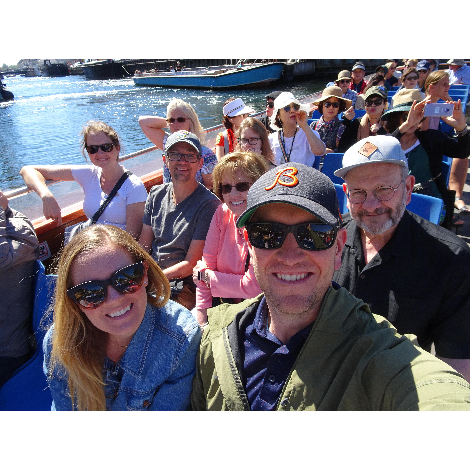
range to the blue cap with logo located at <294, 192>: 858 millimeters.
